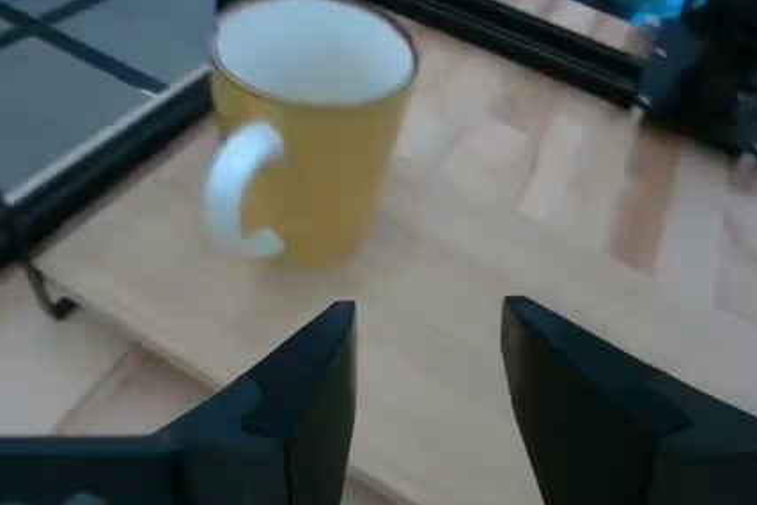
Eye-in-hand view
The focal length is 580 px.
Query: What side-to-side motion aligns the claw with the handle?
Result: 6 cm to the left
Query: what correction lines the end effector up with the yellow mug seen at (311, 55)? horizontal and vertical
Result: 4 cm to the left, 4 cm up
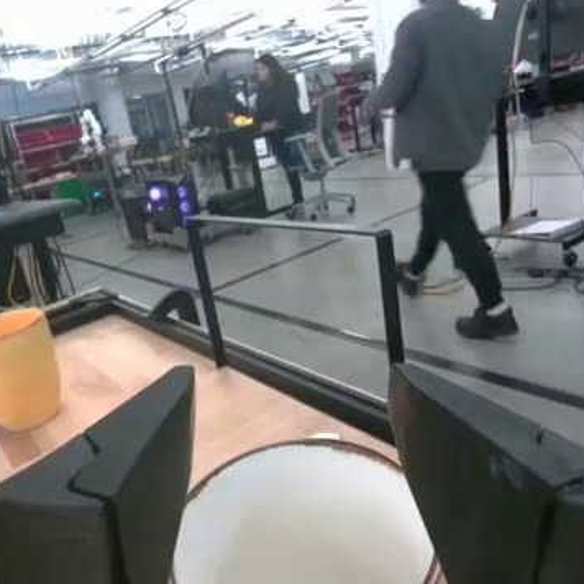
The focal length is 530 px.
Query: What side-to-side motion aligns the claw with the yellow mug?
Result: 23 cm to the left
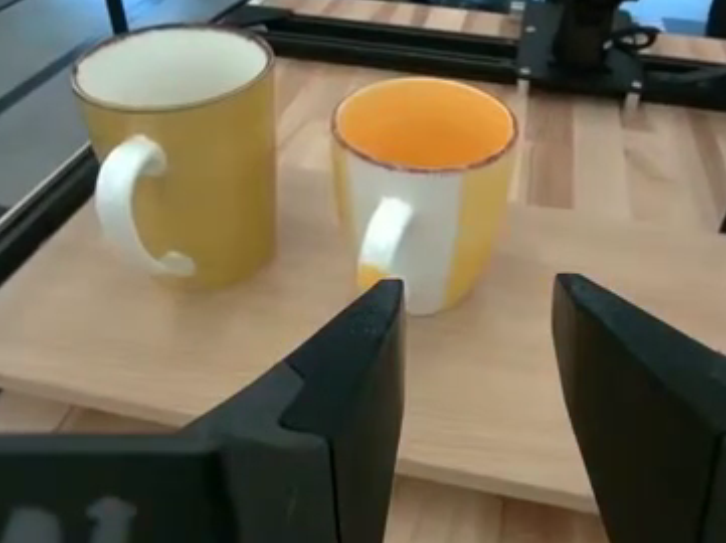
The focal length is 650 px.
Query: What side-to-side motion aligns the claw with the handle seen at (135, 161)?
Result: 13 cm to the left
